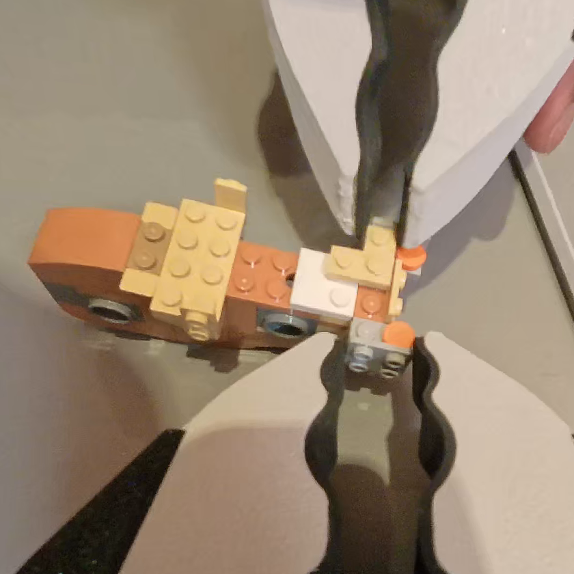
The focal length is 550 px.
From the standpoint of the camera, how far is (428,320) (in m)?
0.169

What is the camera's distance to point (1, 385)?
0.186 metres

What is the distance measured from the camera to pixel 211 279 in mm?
142

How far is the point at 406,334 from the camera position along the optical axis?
13.3cm

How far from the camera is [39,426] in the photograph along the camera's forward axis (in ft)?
0.579

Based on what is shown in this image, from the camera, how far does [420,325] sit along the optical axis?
0.552 ft

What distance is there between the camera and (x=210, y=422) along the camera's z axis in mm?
97

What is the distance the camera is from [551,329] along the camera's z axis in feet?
0.522

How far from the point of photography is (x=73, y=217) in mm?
152
